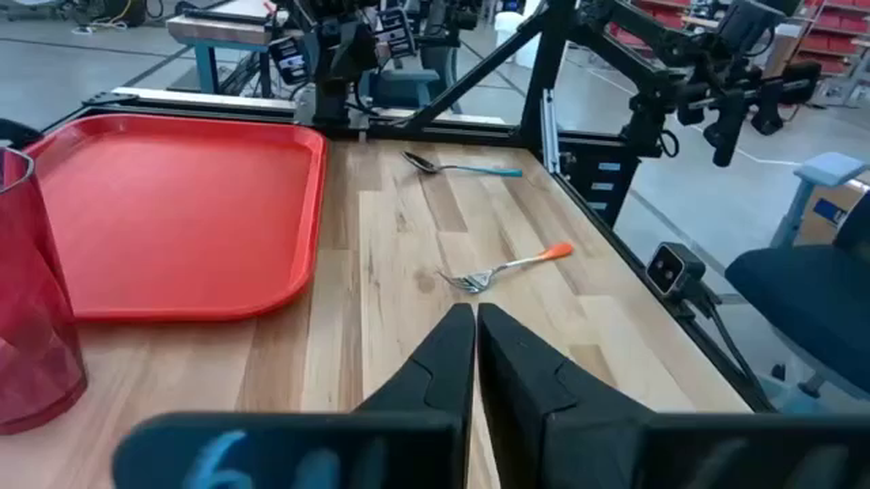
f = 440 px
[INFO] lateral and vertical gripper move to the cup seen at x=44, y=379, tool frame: 25.5 cm left, then 11.3 cm down
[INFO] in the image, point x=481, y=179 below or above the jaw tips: above
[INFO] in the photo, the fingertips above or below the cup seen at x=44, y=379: above
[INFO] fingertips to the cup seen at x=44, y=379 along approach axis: 12.9 cm
